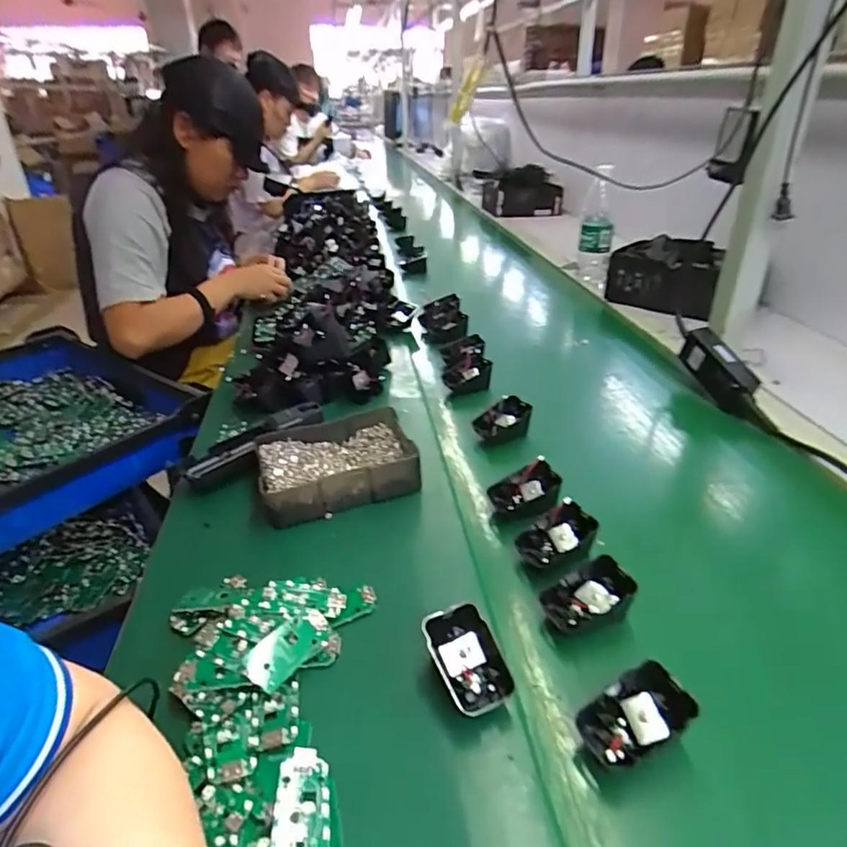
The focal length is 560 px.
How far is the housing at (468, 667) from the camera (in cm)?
38.9
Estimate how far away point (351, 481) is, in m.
0.585
